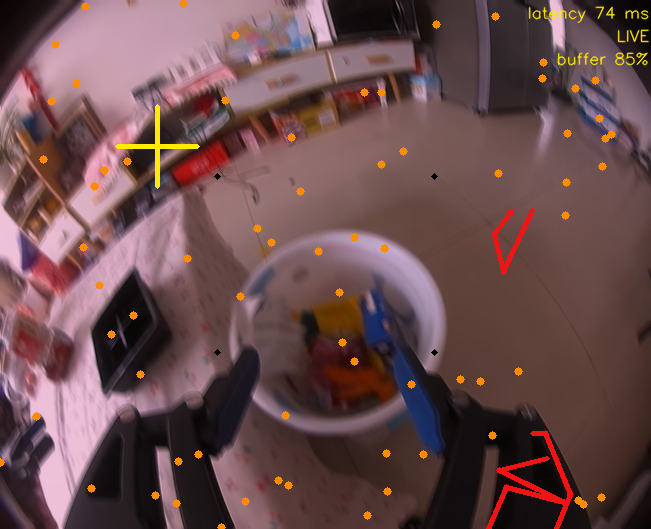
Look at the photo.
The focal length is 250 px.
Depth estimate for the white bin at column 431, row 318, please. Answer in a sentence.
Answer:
Seen from the camera, the white bin at column 431, row 318 lies at a depth of 0.195m.
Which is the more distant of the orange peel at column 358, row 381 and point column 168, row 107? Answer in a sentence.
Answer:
Of the orange peel at column 358, row 381 and point column 168, row 107, the camera is farther from point column 168, row 107.
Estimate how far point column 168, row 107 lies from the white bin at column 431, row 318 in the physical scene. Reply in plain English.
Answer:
Straight-line distance, the white bin at column 431, row 318 to point column 168, row 107: 1.159m.
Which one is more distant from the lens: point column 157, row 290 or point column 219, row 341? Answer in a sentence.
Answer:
In this photo, of point column 157, row 290 and point column 219, row 341, the more distant one is point column 157, row 290.
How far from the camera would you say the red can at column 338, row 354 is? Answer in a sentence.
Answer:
In camera coordinates, the red can at column 338, row 354 has a depth of 0.255m.
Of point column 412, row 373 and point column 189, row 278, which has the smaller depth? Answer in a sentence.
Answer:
In the depth comparison of point column 412, row 373 and point column 189, row 278, the closer one is point column 412, row 373.
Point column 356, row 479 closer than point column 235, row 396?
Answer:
no
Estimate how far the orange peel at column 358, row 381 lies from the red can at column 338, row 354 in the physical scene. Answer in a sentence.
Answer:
From the red can at column 338, row 354 to the orange peel at column 358, row 381 it is 0.036m.
